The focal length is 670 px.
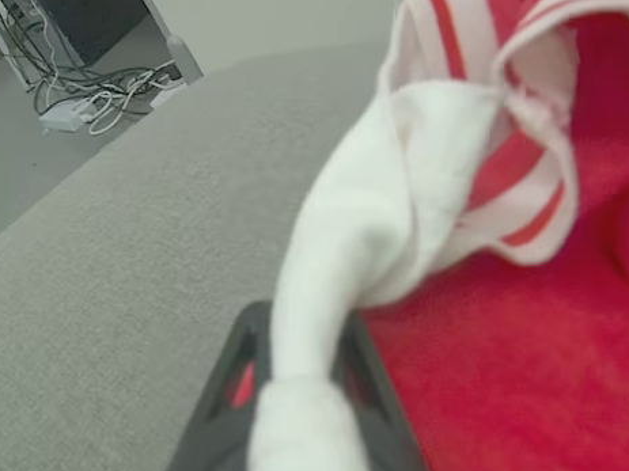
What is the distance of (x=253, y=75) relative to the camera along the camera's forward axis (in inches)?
19.33

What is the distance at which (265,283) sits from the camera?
26.6 cm

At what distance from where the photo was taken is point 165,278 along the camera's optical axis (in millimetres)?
297

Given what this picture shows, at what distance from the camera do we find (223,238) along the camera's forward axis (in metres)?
0.308

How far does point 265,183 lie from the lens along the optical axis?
33.8 cm

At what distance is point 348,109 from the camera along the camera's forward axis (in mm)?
386

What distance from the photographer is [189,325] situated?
0.860 feet

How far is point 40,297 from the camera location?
0.323m

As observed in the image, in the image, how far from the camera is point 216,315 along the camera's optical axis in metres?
0.262

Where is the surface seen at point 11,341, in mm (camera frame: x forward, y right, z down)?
(302, -140, 49)
